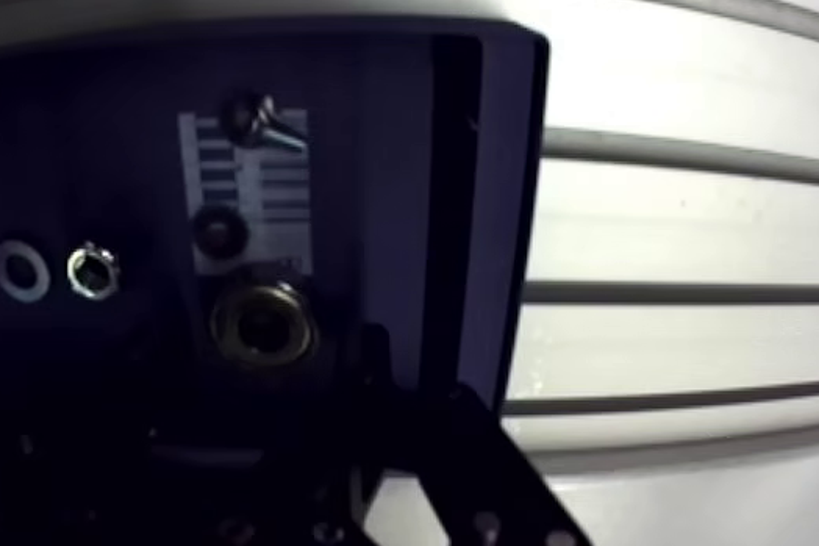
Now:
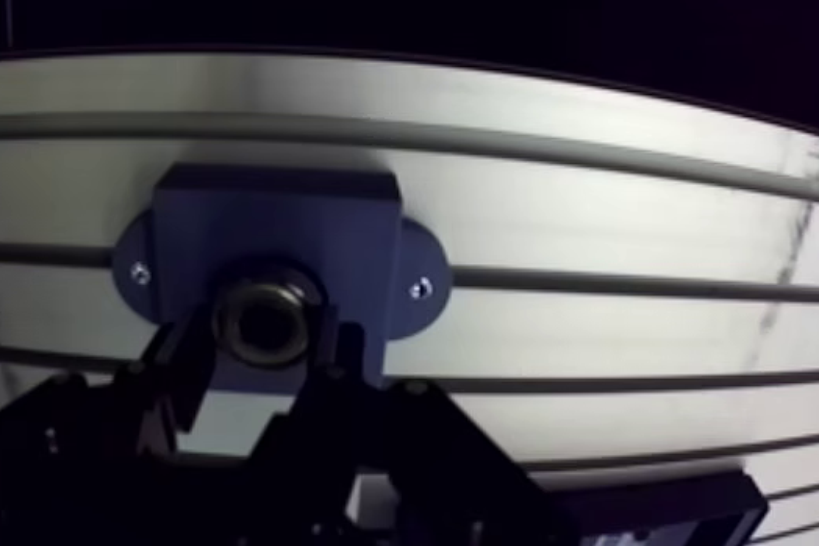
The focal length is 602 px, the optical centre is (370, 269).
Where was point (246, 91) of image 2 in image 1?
out of view
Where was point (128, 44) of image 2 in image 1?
out of view
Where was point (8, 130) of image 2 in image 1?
out of view
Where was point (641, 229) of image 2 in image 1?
out of view
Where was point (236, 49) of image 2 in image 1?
out of view
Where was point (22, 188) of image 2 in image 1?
out of view
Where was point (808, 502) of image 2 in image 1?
[760, 210]
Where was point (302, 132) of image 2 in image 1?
out of view
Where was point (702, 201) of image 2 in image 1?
out of view
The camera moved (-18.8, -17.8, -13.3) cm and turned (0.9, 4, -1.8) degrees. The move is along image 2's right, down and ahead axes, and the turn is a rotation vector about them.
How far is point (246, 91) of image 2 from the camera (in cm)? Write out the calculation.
Match in image 1: out of view, so can't triangulate
Depth by eye ≈ 18.1 cm
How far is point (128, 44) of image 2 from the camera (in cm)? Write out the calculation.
Match in image 1: out of view, so can't triangulate
Depth by eye ≈ 17.5 cm
